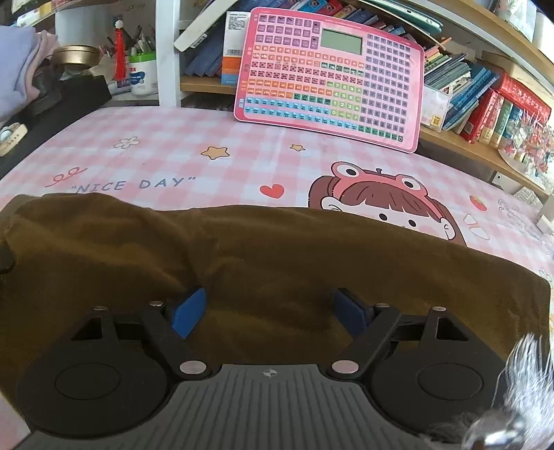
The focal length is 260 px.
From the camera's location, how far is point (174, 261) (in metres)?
0.148

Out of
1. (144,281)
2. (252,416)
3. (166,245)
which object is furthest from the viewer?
(166,245)

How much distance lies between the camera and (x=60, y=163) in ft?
0.894

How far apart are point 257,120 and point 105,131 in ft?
0.841

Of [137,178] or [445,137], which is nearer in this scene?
[137,178]

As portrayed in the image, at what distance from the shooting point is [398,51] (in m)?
0.324

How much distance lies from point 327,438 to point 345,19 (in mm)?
497

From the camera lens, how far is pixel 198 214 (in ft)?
0.574

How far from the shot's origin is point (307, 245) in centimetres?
16.5

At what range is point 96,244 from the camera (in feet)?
0.462

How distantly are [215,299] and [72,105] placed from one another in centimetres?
52.4

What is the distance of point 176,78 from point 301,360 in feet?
1.571

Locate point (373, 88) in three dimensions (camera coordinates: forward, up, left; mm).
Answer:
(352, 233, -170)

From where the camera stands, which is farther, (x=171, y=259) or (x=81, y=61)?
(x=81, y=61)

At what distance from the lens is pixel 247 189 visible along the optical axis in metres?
0.258

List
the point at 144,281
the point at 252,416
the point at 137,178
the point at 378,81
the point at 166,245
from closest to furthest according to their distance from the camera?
the point at 252,416, the point at 144,281, the point at 166,245, the point at 137,178, the point at 378,81

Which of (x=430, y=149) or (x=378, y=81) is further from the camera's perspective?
(x=430, y=149)

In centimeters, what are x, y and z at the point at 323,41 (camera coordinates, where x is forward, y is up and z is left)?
(33.0, 30.8, -8.7)

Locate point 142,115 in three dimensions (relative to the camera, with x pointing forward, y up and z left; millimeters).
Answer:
(394, 210, 230)

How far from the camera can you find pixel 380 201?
0.887 feet

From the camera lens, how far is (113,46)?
19.84 inches

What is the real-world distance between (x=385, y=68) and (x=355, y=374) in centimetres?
45.4

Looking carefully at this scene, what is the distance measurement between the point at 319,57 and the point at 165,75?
0.273m
